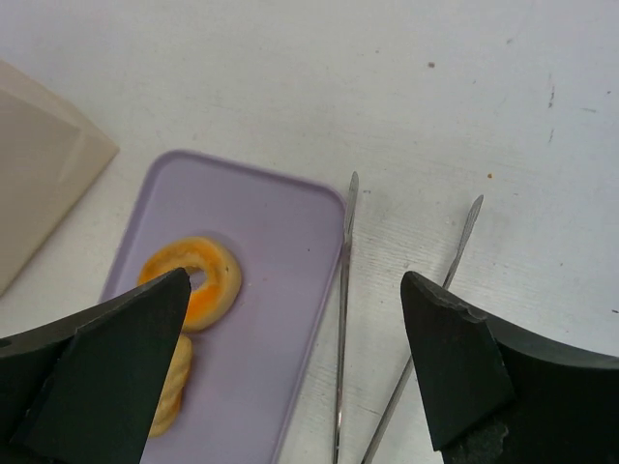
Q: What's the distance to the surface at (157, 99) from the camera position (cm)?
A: 42.4 cm
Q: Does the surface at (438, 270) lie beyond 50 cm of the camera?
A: No
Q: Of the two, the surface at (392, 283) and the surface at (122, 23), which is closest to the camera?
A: The surface at (392, 283)
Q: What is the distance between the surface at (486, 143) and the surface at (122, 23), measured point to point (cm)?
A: 43.9 cm
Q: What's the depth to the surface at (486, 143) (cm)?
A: 34.0 cm
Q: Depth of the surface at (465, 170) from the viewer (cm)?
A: 34.0 cm
